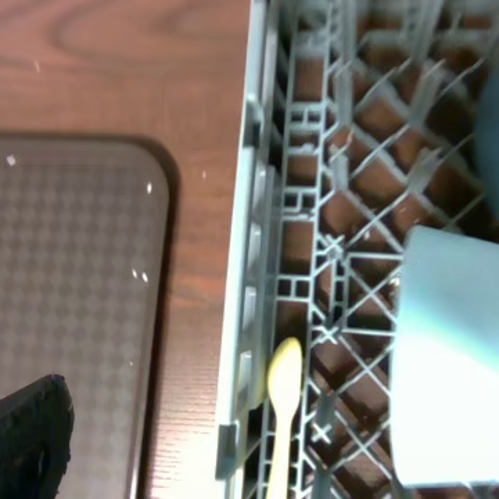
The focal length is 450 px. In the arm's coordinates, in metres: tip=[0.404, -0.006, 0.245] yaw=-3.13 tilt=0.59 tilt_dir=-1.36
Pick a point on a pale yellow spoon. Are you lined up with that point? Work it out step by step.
Pale yellow spoon: at (286, 362)
Spot straight below the gripper: (330, 343)
Error right in the picture: about -0.028 m
Error up in the picture: about -0.012 m
Picture right, in the arm's axes = (cos(yaw), sin(yaw)) = (cos(-3.13), sin(-3.13)) = (-1.000, -0.012)
Picture up, in the arm's axes = (-sin(yaw), cos(yaw)) = (0.012, -1.000)
Move = error right * picture right + error up * picture up = -0.028 * (-1.000, -0.012) + (-0.012) * (0.012, -1.000) = (0.028, 0.012) m
Target = tip + move = (0.404, -0.006) + (0.028, 0.012) = (0.432, 0.006) m
Length of the move = sqrt(0.028^2 + 0.012^2) = 0.030 m
Lined up (within 0.02 m)? 0.030 >= 0.02, so no
